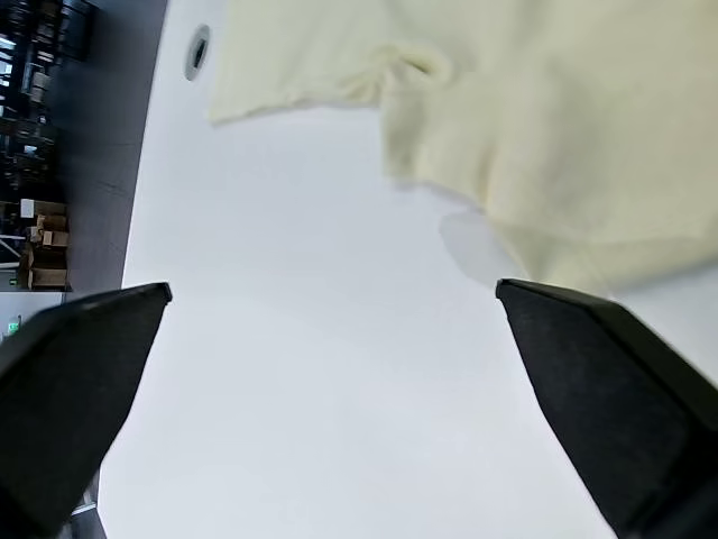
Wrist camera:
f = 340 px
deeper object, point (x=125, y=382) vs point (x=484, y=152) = Point (x=484, y=152).
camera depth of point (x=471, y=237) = 17.2 cm.
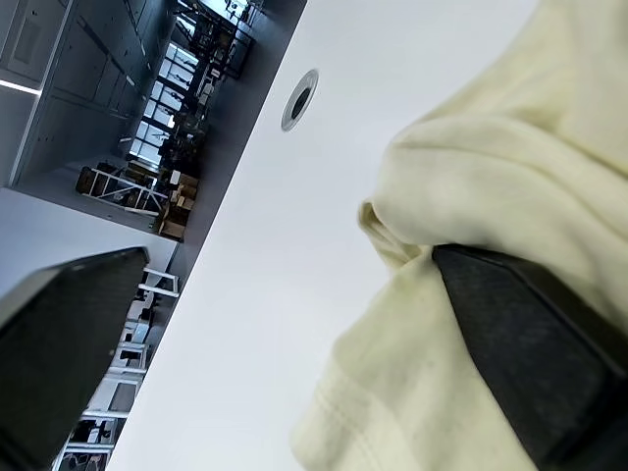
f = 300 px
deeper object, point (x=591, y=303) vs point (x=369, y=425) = Point (x=369, y=425).
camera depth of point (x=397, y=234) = 9.5 cm.
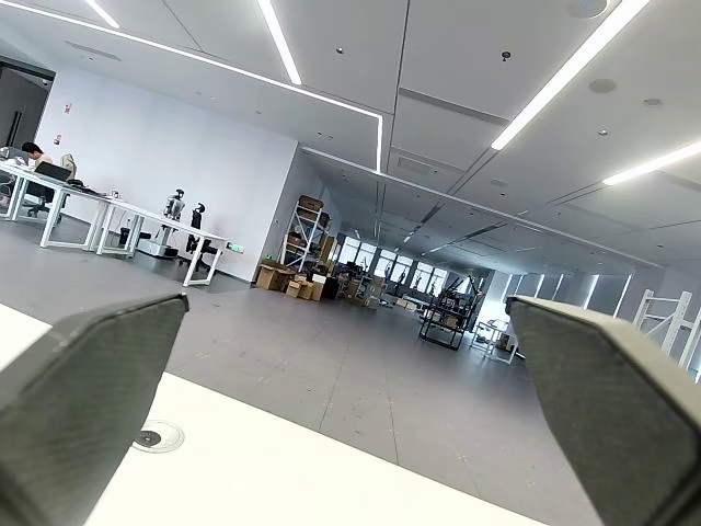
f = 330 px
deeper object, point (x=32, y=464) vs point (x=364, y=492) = Point (x=364, y=492).
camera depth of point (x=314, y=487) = 37.0 cm.
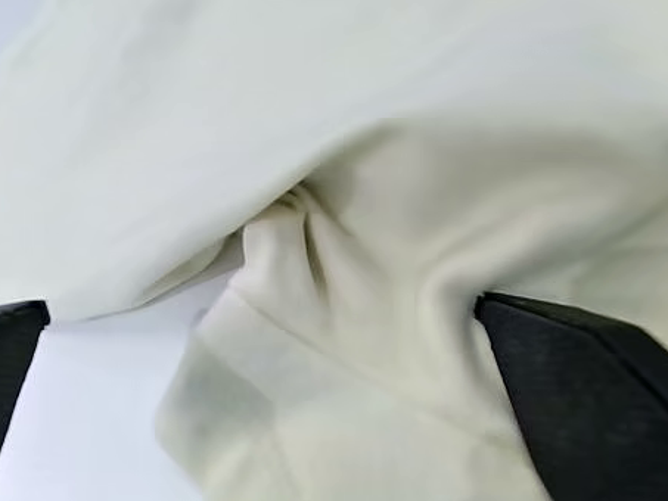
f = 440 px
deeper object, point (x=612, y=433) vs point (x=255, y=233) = Point (x=255, y=233).
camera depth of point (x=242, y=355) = 10.6 cm.
